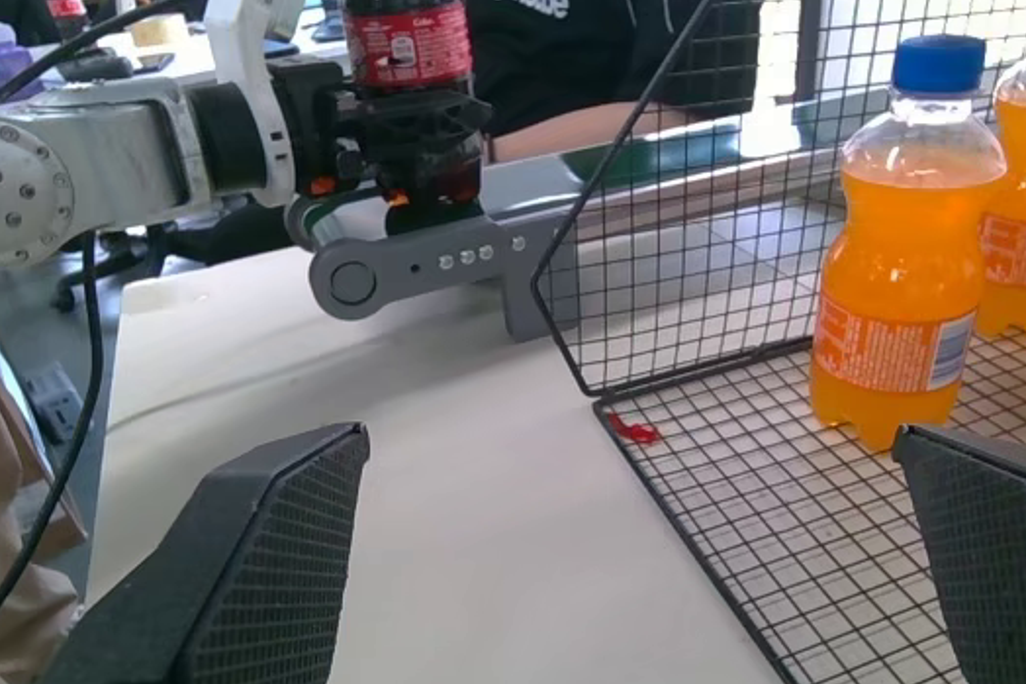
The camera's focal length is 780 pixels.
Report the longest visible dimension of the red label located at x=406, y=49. 57 mm
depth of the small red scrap 359 mm
